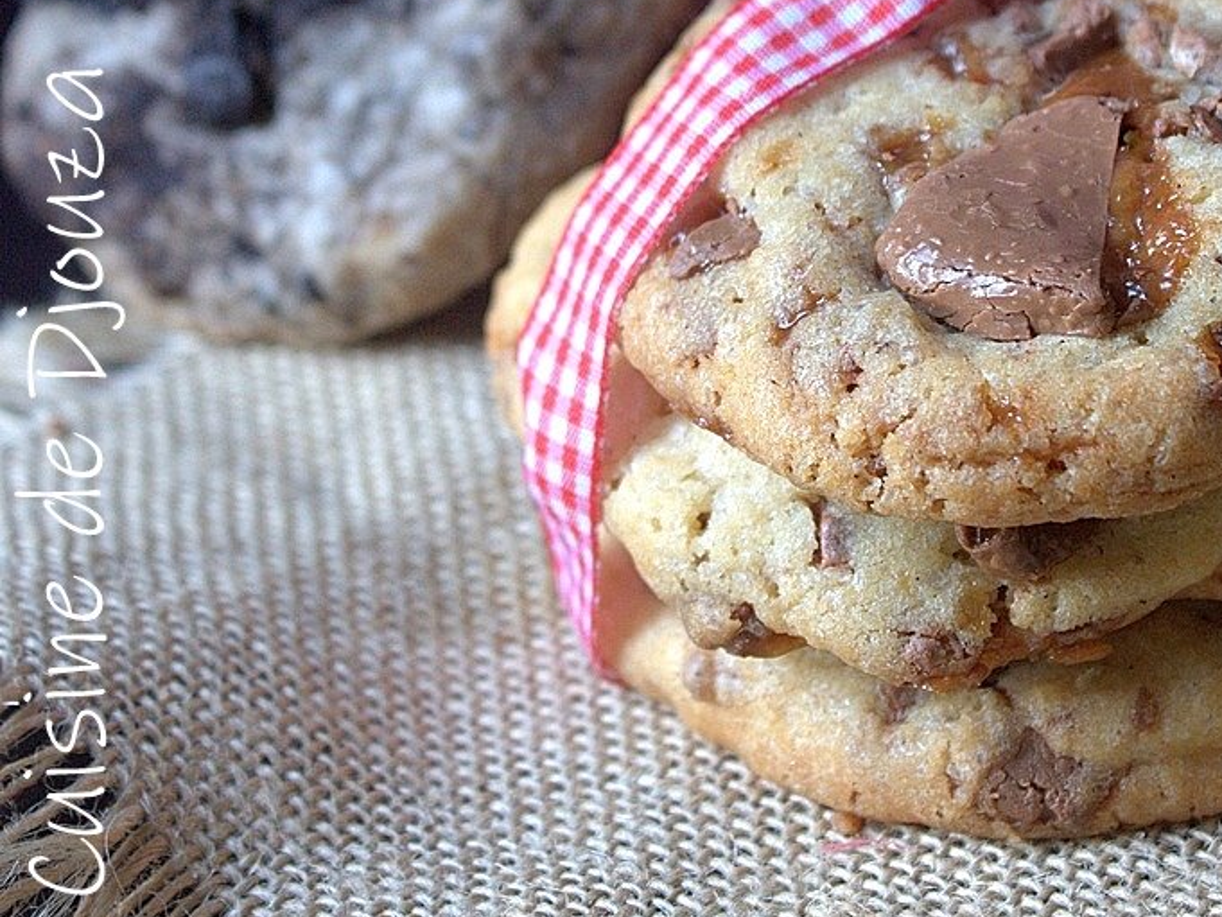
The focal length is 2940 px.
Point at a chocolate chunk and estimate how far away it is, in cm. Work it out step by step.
Location: (1014, 228)
Edges: (932, 314), (1118, 113)
Apparent size = √((1118 − 932)² + (314 − 113)²) = 274 px
True size ≈ 2.3 cm
Distance = focal length × true size ÷ apparent size = 2940 × 2.3 ÷ 274 = 24.7 cm
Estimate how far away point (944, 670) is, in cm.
24.9
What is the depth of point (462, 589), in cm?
30.3
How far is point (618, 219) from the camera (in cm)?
26.7
